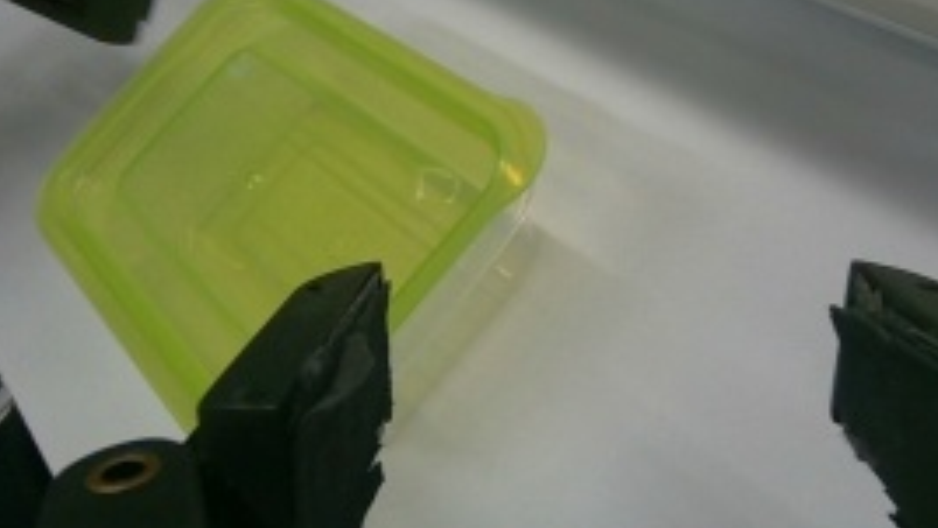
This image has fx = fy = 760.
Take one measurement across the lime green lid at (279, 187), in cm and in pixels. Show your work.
Actual span: about 12.0 cm
Opposite edges: (128, 348), (408, 50)
Apparent span = sqrt((408 - 128)^2 + (348 - 50)^2) = 409 px
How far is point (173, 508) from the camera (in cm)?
6.3
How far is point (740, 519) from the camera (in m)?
0.18
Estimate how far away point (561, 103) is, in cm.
24.9
